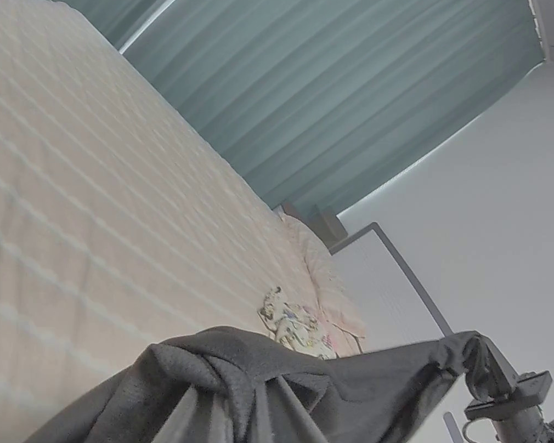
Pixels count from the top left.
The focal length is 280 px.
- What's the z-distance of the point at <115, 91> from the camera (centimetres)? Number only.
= 77.0
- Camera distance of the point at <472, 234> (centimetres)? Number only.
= 141.4
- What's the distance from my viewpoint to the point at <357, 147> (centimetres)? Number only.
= 189.7
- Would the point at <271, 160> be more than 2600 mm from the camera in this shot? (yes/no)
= No.
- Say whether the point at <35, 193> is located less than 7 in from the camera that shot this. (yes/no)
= No.
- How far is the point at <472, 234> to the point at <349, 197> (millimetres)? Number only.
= 931
